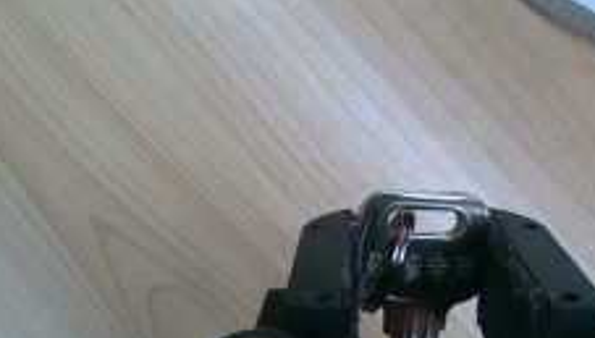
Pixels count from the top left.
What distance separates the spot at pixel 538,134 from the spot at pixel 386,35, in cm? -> Looks like 7cm.
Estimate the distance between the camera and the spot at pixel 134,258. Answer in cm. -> Looks like 20cm.
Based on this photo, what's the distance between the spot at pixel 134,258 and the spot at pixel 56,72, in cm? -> Best guess: 7cm.
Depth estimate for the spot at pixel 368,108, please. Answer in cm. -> Estimated at 21cm.
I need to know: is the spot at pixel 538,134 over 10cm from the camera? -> yes
